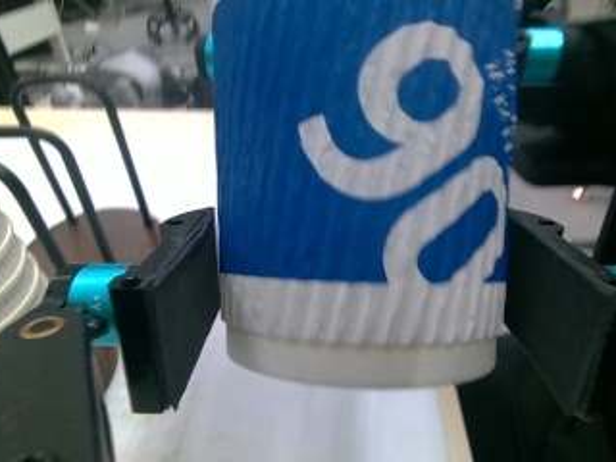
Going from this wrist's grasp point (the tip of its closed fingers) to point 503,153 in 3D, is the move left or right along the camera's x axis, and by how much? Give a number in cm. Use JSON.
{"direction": "right", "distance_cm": 2.3}

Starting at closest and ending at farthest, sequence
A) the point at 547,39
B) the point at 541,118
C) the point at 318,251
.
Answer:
1. the point at 318,251
2. the point at 547,39
3. the point at 541,118

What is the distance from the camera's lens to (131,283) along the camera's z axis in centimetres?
7.2

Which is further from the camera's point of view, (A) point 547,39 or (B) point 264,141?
(A) point 547,39

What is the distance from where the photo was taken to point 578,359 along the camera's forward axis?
0.242 feet

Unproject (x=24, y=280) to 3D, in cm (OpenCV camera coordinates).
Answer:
(-13.6, 2.3, 20.1)

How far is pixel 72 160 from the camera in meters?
0.229

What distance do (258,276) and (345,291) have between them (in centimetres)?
1.7

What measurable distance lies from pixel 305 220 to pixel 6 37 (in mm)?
2464

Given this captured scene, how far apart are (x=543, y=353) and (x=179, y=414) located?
20.6 cm

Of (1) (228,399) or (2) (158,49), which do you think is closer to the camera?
(1) (228,399)

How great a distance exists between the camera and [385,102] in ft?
0.230

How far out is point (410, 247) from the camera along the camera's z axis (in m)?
0.072

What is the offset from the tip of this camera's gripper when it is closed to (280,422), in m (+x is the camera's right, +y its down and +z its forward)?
(-0.028, 0.099, 0.117)

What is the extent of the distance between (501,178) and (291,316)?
4.6 centimetres

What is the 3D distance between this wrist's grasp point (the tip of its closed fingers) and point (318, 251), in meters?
0.041

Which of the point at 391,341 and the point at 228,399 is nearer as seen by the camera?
the point at 391,341

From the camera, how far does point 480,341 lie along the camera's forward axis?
0.077m

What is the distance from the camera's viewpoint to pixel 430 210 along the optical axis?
0.071 m

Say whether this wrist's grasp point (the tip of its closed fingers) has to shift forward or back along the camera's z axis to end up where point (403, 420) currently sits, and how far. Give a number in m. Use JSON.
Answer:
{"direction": "forward", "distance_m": 0.117}

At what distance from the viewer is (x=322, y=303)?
0.241 feet

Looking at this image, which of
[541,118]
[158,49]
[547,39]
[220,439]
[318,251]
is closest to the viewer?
[318,251]

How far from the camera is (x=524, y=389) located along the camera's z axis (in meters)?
0.359

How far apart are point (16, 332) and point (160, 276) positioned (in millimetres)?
22

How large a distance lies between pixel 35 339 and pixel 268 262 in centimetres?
3.8

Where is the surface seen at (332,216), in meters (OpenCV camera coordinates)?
(0.004, -0.003, 0.072)

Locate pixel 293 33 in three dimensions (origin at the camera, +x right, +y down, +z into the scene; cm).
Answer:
(-0.3, -3.9, 8.3)
